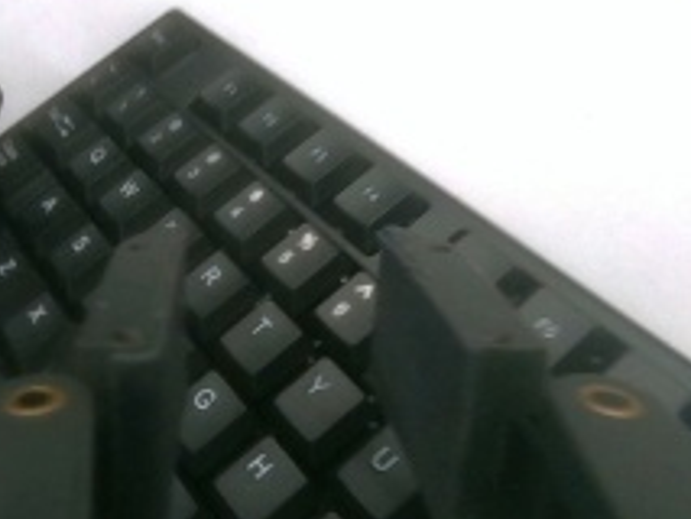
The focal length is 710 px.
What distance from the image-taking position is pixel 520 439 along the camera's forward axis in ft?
0.25

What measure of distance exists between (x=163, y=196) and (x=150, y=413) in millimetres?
114

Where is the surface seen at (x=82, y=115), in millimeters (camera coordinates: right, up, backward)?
(-78, 43, -199)

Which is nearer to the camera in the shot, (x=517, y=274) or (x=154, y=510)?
(x=154, y=510)

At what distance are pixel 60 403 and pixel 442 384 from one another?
0.04 m

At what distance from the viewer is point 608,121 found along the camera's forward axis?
200mm

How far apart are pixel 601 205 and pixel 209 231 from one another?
0.10m

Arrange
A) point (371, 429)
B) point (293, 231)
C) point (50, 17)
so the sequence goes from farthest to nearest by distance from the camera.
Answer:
point (50, 17)
point (293, 231)
point (371, 429)

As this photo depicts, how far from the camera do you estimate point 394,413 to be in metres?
0.10

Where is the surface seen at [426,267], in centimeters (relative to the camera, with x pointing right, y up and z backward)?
(1.0, -0.1, -9.3)

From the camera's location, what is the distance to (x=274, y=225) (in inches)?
6.58

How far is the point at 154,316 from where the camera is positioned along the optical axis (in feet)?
0.25

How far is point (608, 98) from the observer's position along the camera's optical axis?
8.05 inches

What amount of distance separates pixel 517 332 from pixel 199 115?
13.9 cm

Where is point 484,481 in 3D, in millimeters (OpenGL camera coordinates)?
(14, -24, -80)

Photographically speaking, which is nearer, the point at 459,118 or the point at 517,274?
the point at 517,274

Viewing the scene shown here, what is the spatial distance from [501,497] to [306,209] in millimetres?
101

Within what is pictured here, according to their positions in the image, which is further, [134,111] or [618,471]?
[134,111]

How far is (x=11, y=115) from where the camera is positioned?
0.771ft

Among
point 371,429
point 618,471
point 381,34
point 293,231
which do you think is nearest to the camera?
point 618,471

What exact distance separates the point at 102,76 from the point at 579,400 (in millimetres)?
178

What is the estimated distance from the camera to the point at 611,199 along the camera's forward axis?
0.19 meters

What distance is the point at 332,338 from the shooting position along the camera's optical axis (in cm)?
14.9
